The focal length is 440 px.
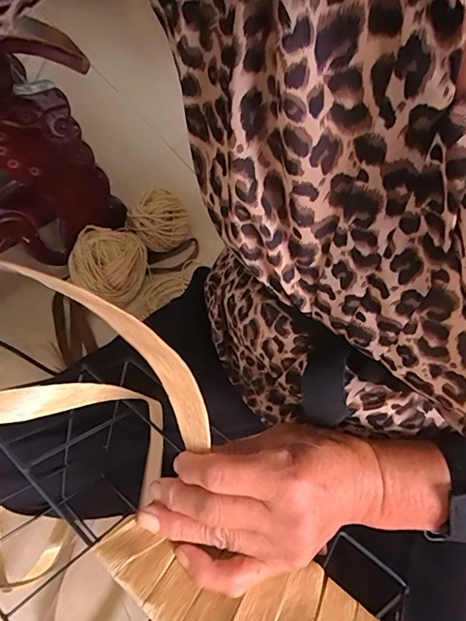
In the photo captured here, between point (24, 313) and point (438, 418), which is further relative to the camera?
point (24, 313)

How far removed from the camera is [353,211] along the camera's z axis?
19.6 cm

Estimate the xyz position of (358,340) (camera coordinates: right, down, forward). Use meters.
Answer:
(0.071, 0.017, 0.248)

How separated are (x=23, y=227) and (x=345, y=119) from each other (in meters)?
0.932

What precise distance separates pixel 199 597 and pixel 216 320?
8.71 inches

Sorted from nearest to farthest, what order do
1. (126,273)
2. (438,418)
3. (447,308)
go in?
(447,308), (438,418), (126,273)

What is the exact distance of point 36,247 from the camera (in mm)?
1011

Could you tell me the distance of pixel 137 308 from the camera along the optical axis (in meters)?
1.007

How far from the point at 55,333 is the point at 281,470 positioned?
91.7 centimetres

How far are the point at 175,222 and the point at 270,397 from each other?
28.63 inches

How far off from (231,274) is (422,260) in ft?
0.700

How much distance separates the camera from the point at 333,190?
0.197 m

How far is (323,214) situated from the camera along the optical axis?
0.206 meters

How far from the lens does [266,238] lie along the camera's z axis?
22.6 cm

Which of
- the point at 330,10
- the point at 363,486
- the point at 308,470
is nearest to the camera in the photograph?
the point at 330,10

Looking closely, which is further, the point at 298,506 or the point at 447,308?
the point at 298,506

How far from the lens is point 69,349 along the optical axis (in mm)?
1029

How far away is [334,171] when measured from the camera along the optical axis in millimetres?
191

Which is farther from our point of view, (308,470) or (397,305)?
(308,470)

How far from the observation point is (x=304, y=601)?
0.270 m

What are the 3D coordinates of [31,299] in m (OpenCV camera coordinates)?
(-0.504, -0.029, 1.104)

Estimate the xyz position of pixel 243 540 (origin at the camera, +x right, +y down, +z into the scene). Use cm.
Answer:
(0.6, 13.5, 25.9)

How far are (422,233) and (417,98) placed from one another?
0.055 metres
